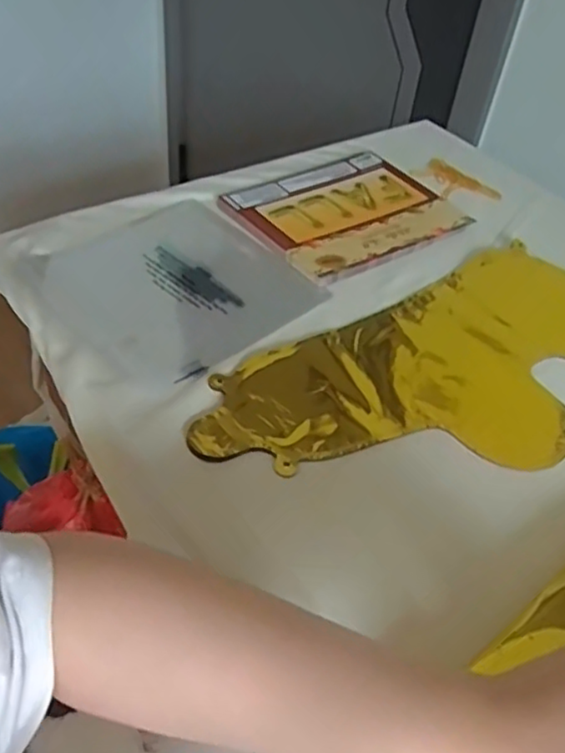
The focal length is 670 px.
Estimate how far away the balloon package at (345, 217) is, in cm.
67.4
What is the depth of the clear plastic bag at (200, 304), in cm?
58.8
